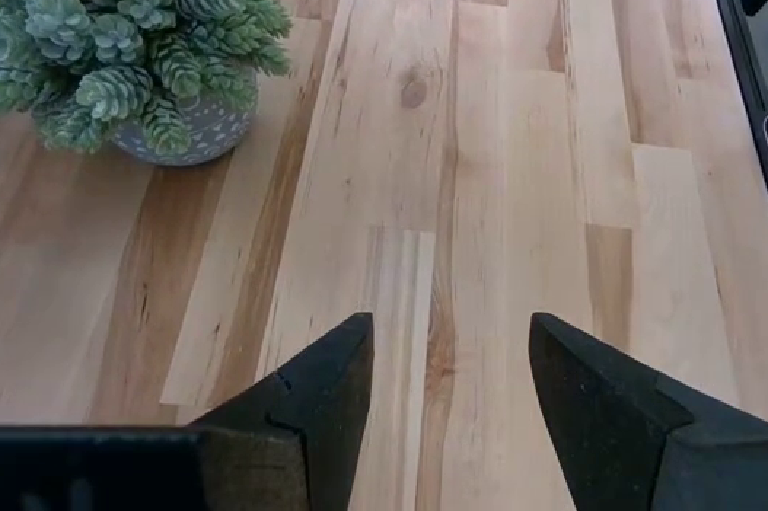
1. Gripper needs to face the plant. What's the shift across and up/down, in cm? Digits only. Positive means right and down.
[-14.4, -6.6]
2. Report the distance the plant lies ahead of the fingertips along the gripper's heading. In cm, please. Digits only.
10.7
